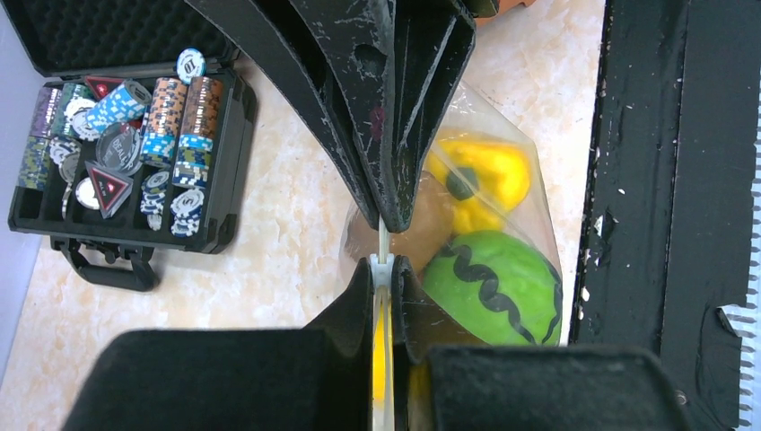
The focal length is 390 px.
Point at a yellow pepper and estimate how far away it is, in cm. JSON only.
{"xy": [490, 162], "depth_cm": 23.7}
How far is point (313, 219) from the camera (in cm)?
42.8
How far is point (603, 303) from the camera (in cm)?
32.7
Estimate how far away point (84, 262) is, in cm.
49.6
